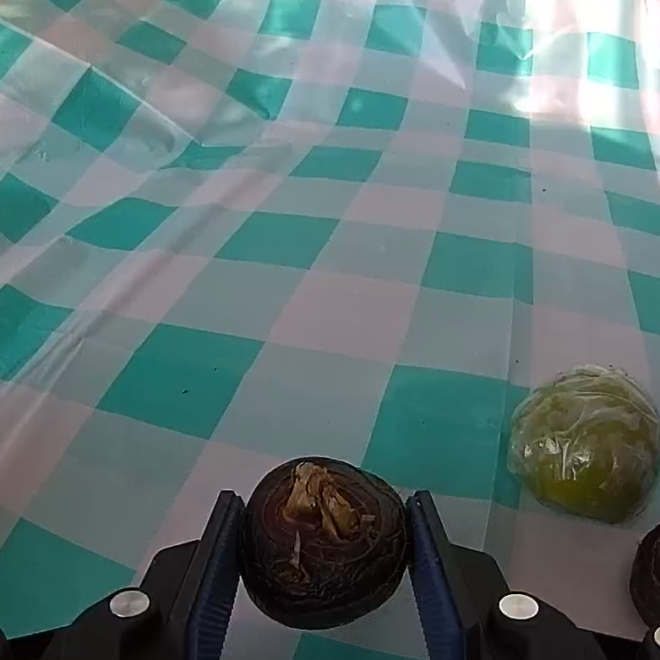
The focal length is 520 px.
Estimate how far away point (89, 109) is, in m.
0.339
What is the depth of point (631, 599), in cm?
13.3
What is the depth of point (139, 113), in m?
0.366
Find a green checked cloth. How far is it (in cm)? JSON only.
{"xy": [178, 236], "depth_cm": 29.5}
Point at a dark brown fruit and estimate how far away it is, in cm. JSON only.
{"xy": [324, 552], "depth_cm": 10.0}
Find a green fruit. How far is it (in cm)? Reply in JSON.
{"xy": [586, 438], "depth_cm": 14.2}
